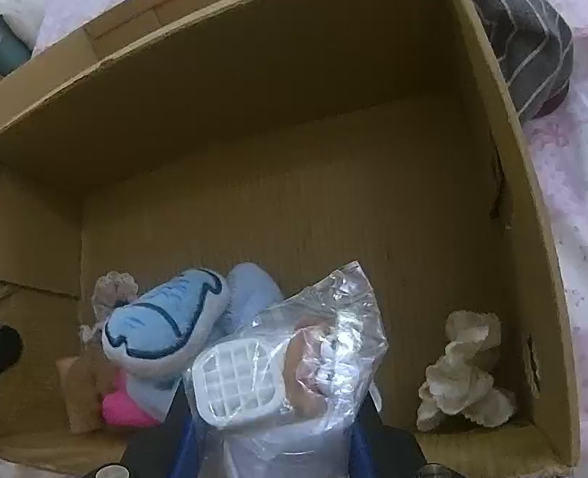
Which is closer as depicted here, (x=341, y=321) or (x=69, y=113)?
(x=341, y=321)

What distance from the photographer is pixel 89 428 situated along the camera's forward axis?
244mm

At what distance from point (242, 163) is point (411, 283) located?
12.5cm

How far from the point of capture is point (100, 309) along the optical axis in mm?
272

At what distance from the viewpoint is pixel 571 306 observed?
18.4 cm

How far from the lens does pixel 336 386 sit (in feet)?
0.365

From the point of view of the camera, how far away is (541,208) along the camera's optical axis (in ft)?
0.365

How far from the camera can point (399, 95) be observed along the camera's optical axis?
0.237 metres

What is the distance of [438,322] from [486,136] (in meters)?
0.089

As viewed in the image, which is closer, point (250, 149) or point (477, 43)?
point (477, 43)

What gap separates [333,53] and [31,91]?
0.234 m

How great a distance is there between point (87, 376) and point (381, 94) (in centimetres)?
24.5

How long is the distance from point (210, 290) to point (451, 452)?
12.5 cm

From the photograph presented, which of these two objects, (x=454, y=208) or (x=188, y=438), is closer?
(x=188, y=438)

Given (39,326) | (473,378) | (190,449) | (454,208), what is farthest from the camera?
(39,326)

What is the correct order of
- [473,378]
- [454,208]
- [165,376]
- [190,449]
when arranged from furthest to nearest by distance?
[454,208], [165,376], [473,378], [190,449]

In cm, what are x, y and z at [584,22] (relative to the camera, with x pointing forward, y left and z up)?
(24.7, -21.0, 16.1)

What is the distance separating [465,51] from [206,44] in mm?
111

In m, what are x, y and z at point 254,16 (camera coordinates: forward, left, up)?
(0.174, 0.015, 0.095)

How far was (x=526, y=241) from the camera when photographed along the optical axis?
0.435ft

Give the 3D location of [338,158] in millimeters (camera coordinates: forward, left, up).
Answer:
(248, -25, 45)

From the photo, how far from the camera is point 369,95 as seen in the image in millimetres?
237

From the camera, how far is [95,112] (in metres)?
0.222
